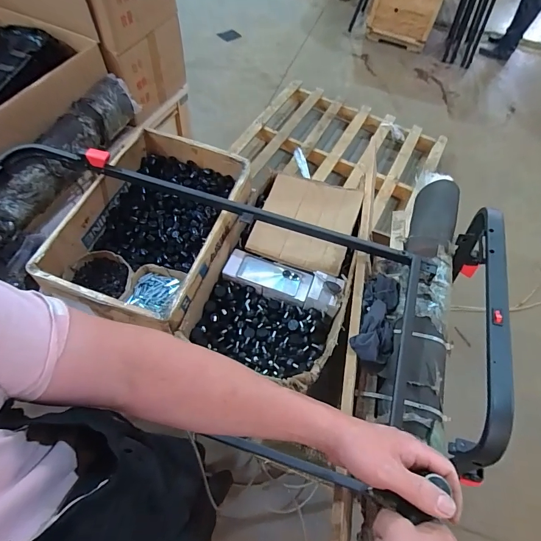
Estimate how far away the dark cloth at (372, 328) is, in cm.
77.9
